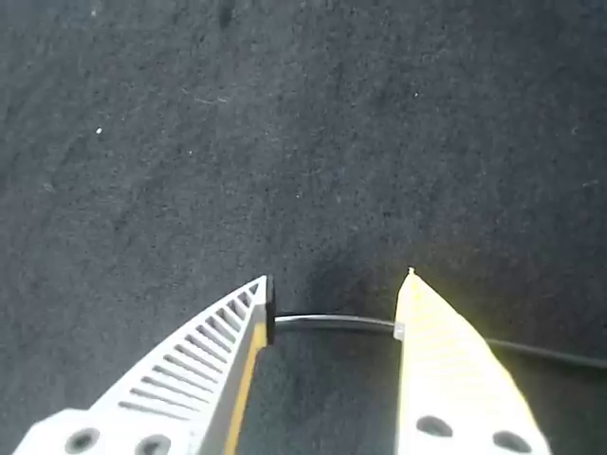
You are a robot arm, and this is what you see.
In this image, the depth of the point at x=63, y=295 is roughly 6 in.
Of the two, the point at x=35, y=42 and the point at x=528, y=82, the one nearest the camera is the point at x=528, y=82.
From the lens, the point at x=220, y=324 is about 4 in away.
